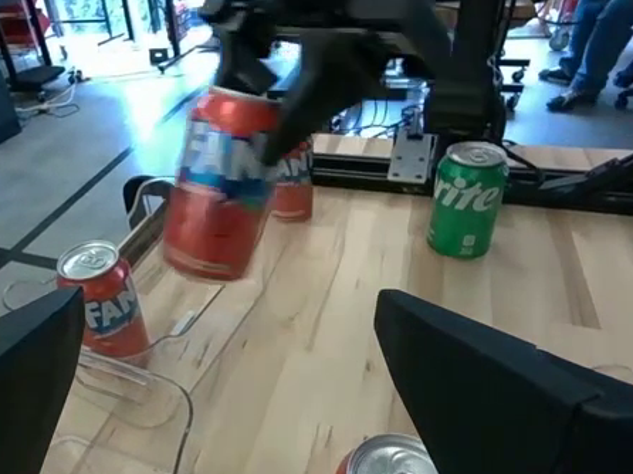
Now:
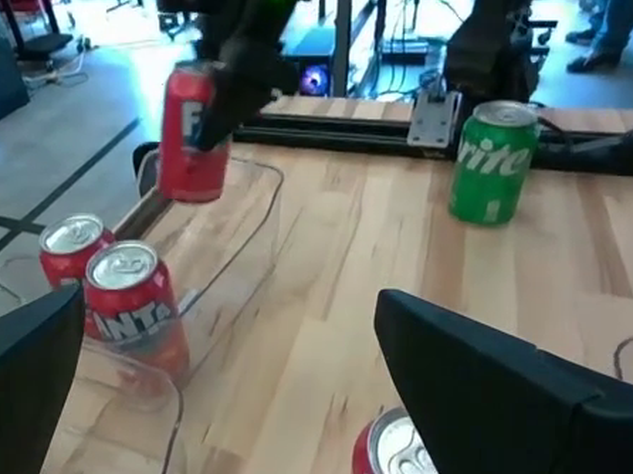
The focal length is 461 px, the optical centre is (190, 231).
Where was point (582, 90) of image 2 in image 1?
[561, 128]
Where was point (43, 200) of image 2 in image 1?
[33, 229]
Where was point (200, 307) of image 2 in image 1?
[190, 337]
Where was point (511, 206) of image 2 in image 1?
[485, 240]
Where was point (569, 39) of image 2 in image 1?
[542, 77]
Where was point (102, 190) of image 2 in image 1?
[92, 220]
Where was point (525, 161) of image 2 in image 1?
[497, 198]
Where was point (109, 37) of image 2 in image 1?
[101, 70]
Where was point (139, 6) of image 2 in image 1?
[130, 40]
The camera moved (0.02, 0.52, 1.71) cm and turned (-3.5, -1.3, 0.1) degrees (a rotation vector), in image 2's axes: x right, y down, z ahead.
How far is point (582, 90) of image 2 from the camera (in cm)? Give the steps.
Same point in image 1: (561, 128)
Lens distortion: small
Without the rotation = (561, 128) rotated by (3.5, 1.3, -0.1) degrees = (585, 95)
Disparity in y = 95 - 90 = 5 px, too small to triangulate
Depth ≈ 251.6 cm
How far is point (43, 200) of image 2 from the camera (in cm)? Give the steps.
Same point in image 1: (33, 229)
Lens distortion: small
Without the rotation = (33, 229) rotated by (3.5, 1.3, -0.1) degrees = (44, 201)
Disparity in x = 44 - 43 = 1 px, too small to triangulate
Depth ≈ 236.9 cm
